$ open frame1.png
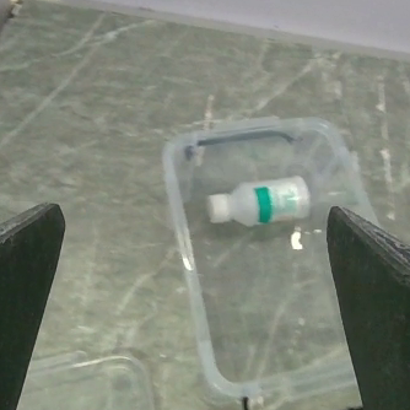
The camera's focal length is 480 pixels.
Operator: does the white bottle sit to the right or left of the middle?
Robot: right
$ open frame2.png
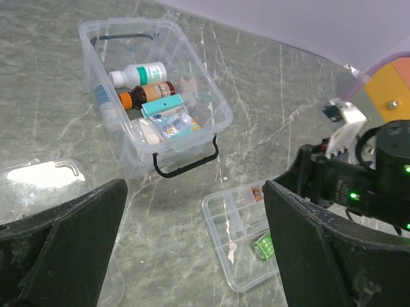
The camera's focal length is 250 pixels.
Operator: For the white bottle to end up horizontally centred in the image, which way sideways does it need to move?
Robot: right
